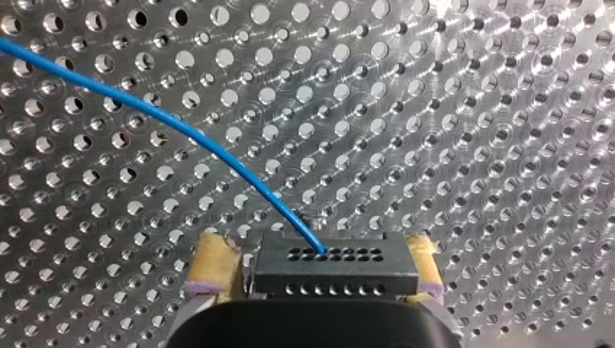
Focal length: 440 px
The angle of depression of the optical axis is 69 degrees.
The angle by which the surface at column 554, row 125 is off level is 0 degrees.
